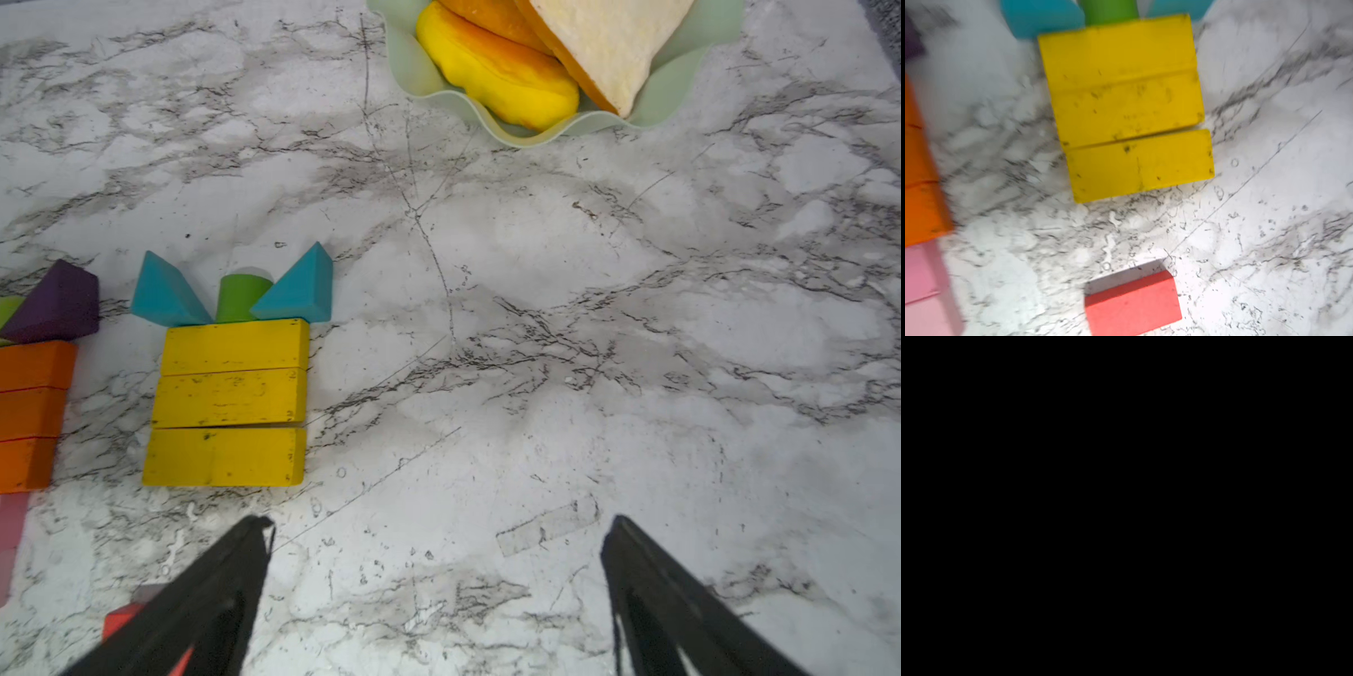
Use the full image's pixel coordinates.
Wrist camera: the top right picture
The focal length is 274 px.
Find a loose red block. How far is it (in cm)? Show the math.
Pixel: (1132, 308)
Edge pixels: (1089, 324), (1176, 295)
Size in pixels = sqrt((1176 - 1089)^2 + (324 - 295)^2) = 92 px
True size: about 5.8 cm
Depth = focal length * true size / size in pixels = 274 * 5.8 / 92 = 17.3 cm
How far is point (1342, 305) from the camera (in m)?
0.215
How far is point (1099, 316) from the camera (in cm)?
17.2
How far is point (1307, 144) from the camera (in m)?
0.193
